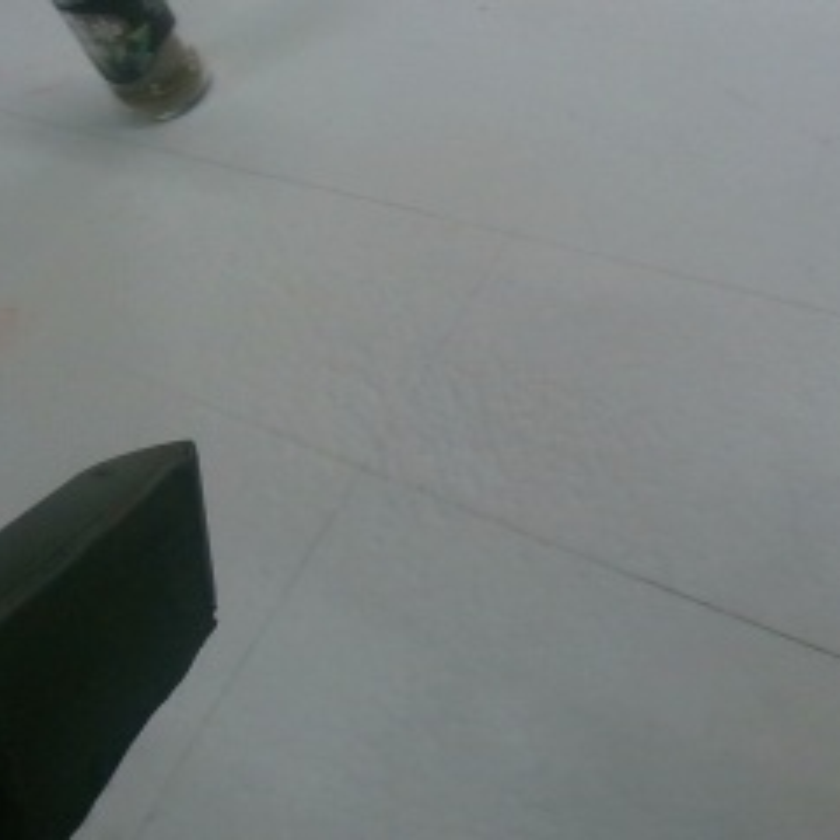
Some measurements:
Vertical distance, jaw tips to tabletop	81 millimeters.
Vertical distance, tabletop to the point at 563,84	0 millimeters.
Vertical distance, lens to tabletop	181 millimeters.
